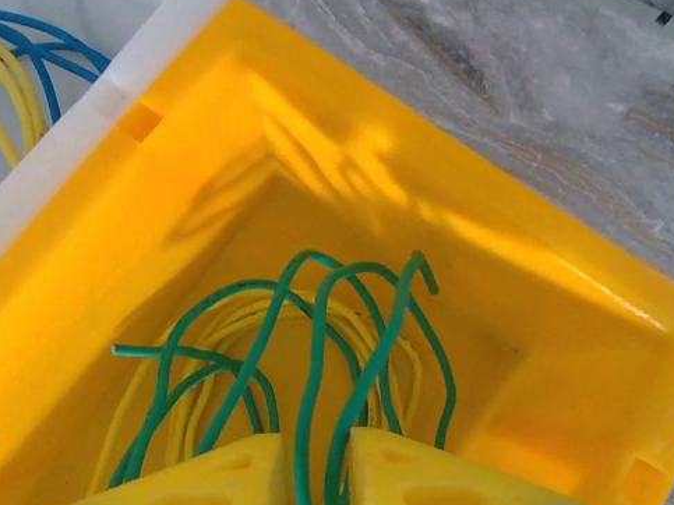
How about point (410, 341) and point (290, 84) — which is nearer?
point (290, 84)

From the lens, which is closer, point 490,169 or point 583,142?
point 490,169

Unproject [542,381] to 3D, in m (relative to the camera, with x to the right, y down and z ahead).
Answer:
(0.056, 0.035, 0.151)

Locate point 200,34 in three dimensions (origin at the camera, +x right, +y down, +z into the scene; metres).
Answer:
(-0.028, -0.045, 0.111)

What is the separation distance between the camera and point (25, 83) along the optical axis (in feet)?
0.470

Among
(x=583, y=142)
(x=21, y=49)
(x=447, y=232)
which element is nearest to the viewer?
(x=447, y=232)

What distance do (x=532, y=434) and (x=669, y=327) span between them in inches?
1.98

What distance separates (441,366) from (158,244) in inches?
3.51

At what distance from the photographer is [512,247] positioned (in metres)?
0.112

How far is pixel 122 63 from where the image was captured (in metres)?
0.111

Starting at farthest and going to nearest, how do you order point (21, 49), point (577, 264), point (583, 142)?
point (583, 142) → point (21, 49) → point (577, 264)

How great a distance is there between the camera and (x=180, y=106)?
10.7 centimetres

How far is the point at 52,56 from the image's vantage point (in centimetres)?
14.7

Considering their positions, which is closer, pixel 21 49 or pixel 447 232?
pixel 447 232

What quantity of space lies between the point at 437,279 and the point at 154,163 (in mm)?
89

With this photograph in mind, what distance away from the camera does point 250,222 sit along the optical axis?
0.175 metres

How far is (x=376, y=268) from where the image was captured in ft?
0.550

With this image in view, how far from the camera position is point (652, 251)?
7.23 inches

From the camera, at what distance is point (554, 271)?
4.26 inches

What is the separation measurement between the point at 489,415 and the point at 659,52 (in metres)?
0.145

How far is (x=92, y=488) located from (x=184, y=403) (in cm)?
3.6

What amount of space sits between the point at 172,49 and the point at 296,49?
0.026 m

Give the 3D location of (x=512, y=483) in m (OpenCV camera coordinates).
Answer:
(0.023, 0.030, 0.072)
